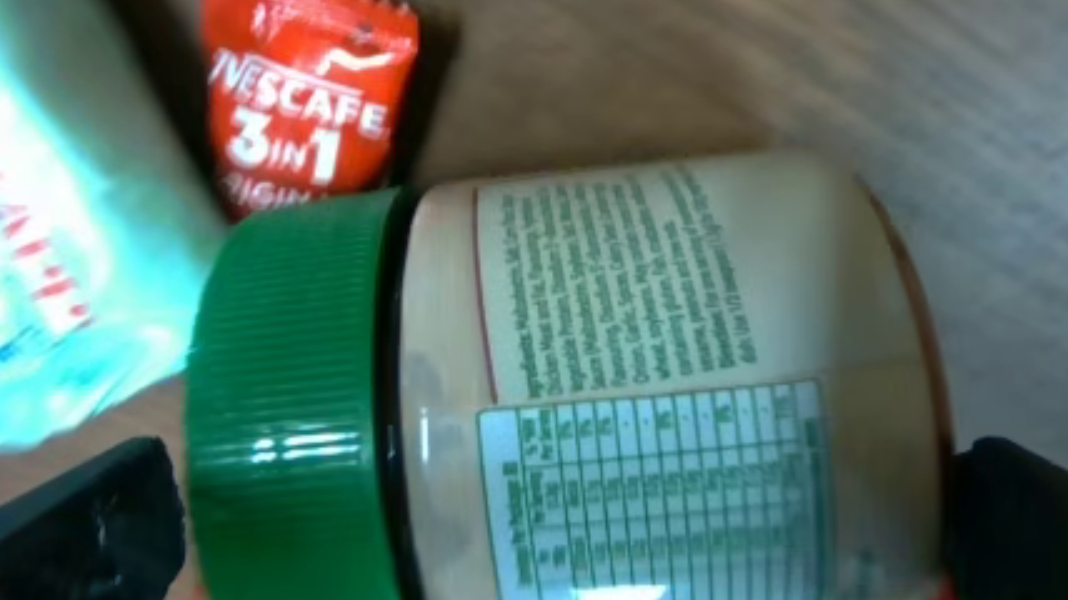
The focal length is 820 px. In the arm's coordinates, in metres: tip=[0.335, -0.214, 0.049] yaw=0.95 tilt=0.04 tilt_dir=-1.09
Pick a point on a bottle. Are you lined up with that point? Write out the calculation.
Bottle: at (566, 406)
Where the gripper would land: (566, 484)
Error right in the picture ≈ 0.000 m
Error up in the picture ≈ 0.015 m
Picture right, in the arm's axes = (cos(yaw), sin(yaw)) = (cos(0.95), sin(0.95)) = (0.582, 0.813)
Picture up, in the arm's axes = (-sin(yaw), cos(yaw)) = (-0.813, 0.582)
Move = error right × picture right + error up × picture up = 0.000 × (0.582, 0.813) + 0.015 × (-0.813, 0.582) = (-0.012, 0.009) m
Target = tip + move = (0.335, -0.214) + (-0.012, 0.009) = (0.323, -0.205) m
Length of the move = √((-0.012)² + 0.009²) = 0.015 m
Lined up (within 0.02 m)? 0.015 < 0.02, so yes
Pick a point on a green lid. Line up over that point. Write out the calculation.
Green lid: at (283, 481)
Where the gripper would land: (566, 484)
Error right in the picture ≈ -0.030 m
Error up in the picture ≈ 0.007 m
Picture right, in the arm's axes = (cos(yaw), sin(yaw)) = (cos(0.95), sin(0.95)) = (0.582, 0.813)
Picture up, in the arm's axes = (-sin(yaw), cos(yaw)) = (-0.813, 0.582)
Move = error right × picture right + error up × picture up = -0.030 × (0.582, 0.813) + 0.007 × (-0.813, 0.582) = (-0.023, -0.020) m
Target = tip + move = (0.335, -0.214) + (-0.023, -0.020) = (0.312, -0.234) m
Length of the move = √((-0.023)² + (-0.020)²) = 0.030 m
Lined up before moving (within 0.02 m)? 0.030 ≥ 0.02, so no
